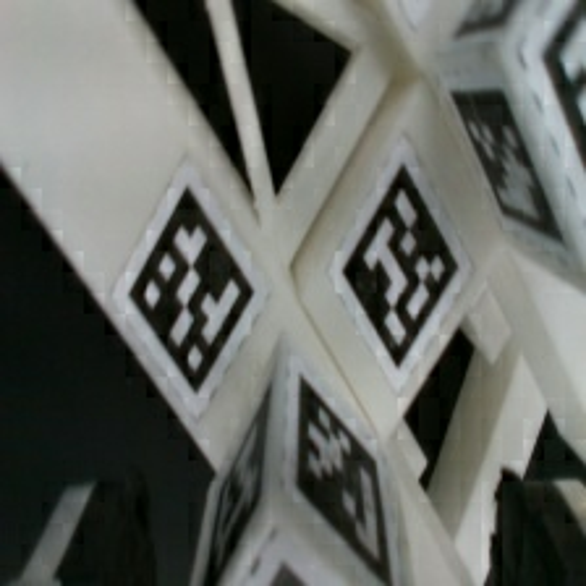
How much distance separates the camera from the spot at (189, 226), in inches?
3.7 in
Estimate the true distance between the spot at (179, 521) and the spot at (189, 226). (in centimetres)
14.3 cm
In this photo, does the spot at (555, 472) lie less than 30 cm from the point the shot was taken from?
Yep
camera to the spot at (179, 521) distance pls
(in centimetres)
21.1 cm
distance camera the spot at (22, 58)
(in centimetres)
8.5 cm
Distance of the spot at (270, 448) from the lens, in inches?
2.8 in
